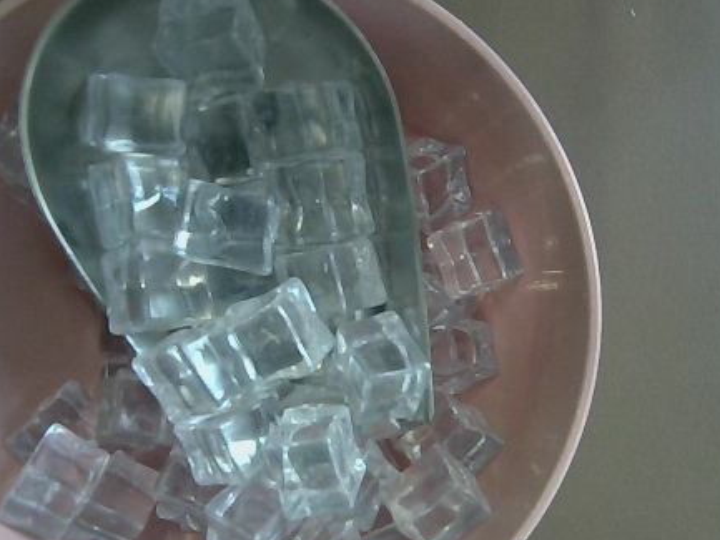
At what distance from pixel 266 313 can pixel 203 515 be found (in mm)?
78

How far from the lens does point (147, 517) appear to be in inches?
9.52

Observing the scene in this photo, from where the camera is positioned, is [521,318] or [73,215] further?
[521,318]

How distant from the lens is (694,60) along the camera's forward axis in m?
0.31

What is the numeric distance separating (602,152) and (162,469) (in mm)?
207

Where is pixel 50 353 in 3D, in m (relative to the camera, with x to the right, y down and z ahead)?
(-0.107, 0.029, 0.272)

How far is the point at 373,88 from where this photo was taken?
0.21 metres

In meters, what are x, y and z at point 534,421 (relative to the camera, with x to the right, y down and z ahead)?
(0.053, 0.046, 0.231)

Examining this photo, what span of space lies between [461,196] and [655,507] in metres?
0.16

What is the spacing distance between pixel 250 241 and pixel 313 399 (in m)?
0.05

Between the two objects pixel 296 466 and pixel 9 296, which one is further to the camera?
pixel 9 296

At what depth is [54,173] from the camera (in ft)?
0.70

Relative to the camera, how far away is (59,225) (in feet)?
0.70

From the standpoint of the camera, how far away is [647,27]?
314 millimetres

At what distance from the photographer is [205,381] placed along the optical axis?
0.696 feet

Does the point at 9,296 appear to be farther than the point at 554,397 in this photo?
Yes

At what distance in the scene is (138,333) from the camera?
0.713 ft

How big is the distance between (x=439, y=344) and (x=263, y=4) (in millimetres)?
115

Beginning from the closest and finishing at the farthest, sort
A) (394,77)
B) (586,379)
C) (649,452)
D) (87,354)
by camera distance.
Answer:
(586,379) → (394,77) → (87,354) → (649,452)

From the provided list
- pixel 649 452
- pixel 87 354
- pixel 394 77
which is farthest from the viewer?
pixel 649 452

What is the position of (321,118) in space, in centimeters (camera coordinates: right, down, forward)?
(-1.0, -4.2, 21.7)

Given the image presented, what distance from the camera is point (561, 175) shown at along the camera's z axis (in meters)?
0.21

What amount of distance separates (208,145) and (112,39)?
0.04 m
